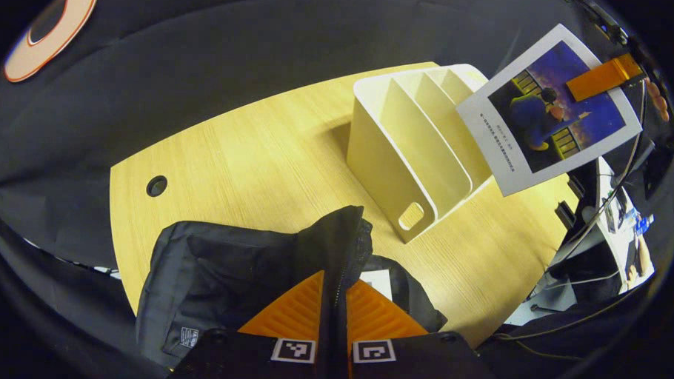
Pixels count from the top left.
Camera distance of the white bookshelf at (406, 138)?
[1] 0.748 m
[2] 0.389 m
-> 2
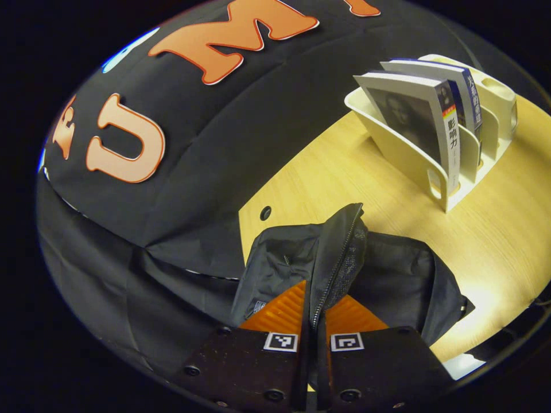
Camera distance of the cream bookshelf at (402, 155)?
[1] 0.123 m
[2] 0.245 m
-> 2
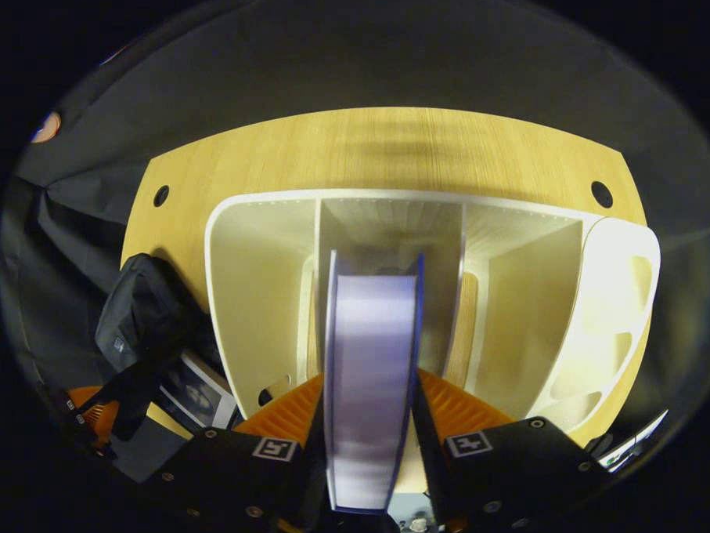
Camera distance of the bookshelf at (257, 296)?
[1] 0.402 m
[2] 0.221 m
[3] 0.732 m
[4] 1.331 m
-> 2
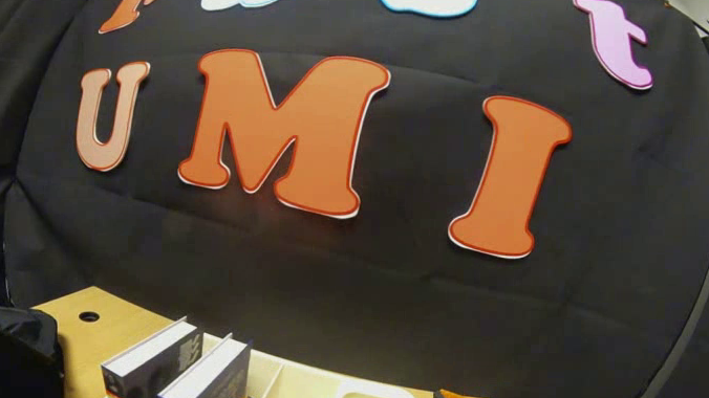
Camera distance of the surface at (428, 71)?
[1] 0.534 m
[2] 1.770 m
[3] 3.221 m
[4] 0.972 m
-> 1
